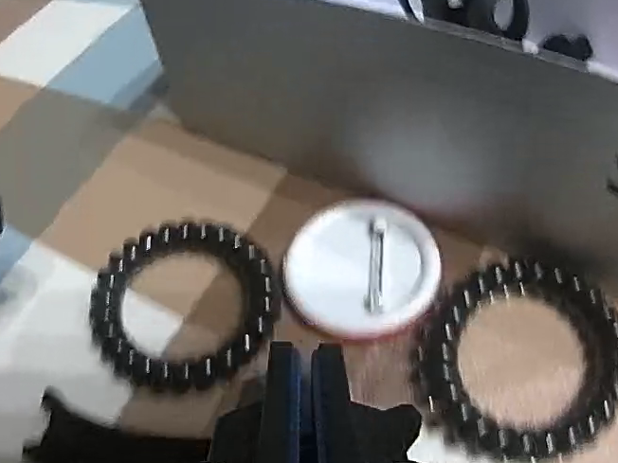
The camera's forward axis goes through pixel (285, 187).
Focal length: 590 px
> I need the 3D location of the badge in the camera's coordinate frame (x right, y up, z backward). What is it in centimetres?
(1.6, -1.7, -14.9)
